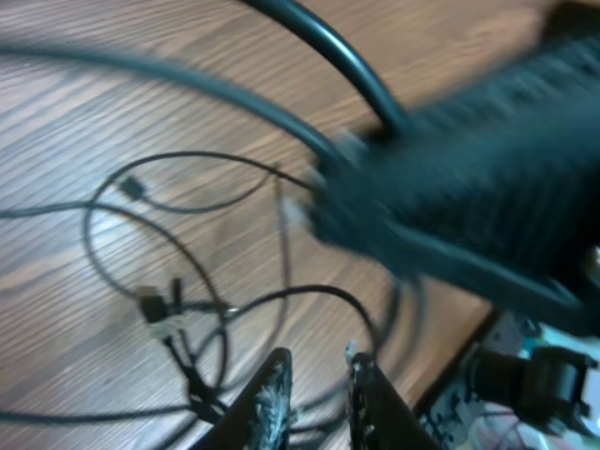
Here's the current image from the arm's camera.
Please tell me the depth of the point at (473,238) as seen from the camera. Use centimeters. 8.3 cm
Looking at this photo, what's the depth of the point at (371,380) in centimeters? 7.6 cm
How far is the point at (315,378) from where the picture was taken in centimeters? 42.8 cm
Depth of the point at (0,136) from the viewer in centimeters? 31.6 cm
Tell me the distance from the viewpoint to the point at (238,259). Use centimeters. 39.8 cm
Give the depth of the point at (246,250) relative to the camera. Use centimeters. 40.3 cm
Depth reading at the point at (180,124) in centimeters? 38.3 cm
